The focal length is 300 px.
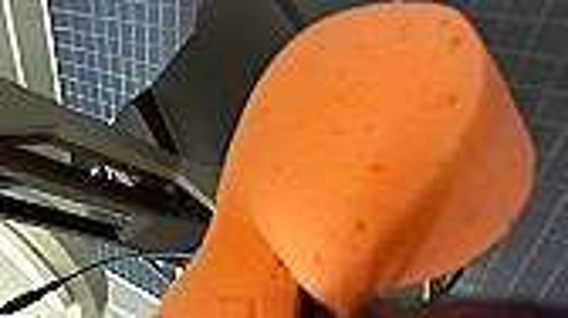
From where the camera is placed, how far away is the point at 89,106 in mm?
1021

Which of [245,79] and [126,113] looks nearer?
[245,79]

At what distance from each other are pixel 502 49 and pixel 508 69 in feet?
0.119

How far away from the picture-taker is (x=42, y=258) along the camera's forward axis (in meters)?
0.583

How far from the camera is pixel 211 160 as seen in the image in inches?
20.51

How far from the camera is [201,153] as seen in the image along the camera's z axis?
0.532 m

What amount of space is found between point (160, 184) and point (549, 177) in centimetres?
64.5

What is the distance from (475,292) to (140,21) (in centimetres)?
107.1

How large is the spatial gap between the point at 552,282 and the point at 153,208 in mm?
743

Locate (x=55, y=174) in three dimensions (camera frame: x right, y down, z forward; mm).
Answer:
(-195, 11, 259)

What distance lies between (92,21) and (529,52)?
108.6 centimetres

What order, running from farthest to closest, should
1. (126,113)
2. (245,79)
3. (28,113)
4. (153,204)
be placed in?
1. (126,113)
2. (245,79)
3. (153,204)
4. (28,113)

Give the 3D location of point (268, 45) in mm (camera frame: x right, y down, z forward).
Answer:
(-9, -146, 372)

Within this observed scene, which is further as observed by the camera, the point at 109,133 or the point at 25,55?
the point at 25,55

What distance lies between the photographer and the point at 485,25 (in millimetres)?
488

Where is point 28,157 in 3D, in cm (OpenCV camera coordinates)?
(-21.0, -0.4, 24.9)

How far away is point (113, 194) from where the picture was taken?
11.33 inches

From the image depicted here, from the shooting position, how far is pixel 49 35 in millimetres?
982

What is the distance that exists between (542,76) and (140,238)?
0.654m

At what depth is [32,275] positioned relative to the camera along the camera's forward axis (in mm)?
580

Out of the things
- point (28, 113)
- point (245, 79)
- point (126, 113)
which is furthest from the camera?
point (126, 113)

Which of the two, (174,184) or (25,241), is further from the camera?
(25,241)

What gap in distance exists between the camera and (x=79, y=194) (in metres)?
0.273
